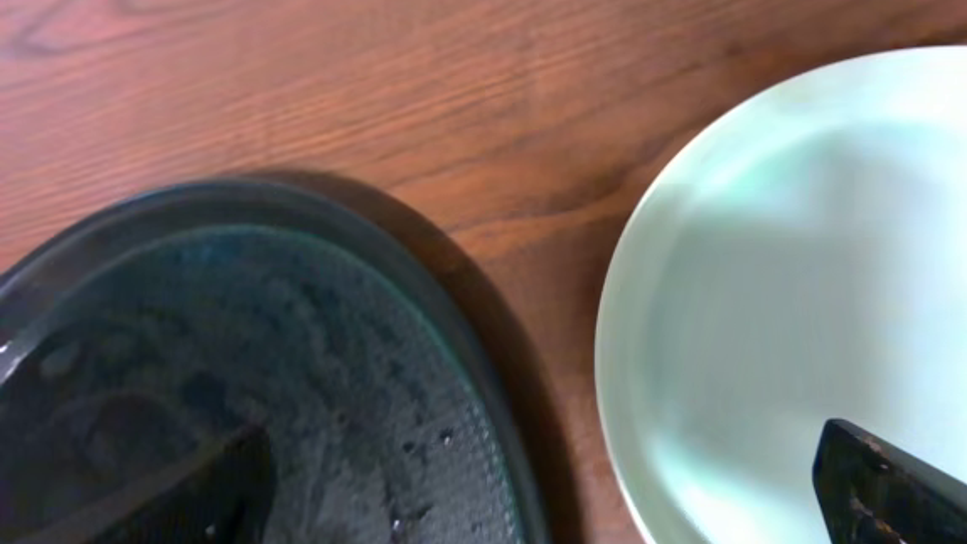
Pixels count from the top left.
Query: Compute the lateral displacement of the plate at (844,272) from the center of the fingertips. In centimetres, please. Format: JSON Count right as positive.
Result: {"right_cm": 10.0}
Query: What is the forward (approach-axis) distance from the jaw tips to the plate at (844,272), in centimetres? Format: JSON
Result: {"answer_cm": 8.9}
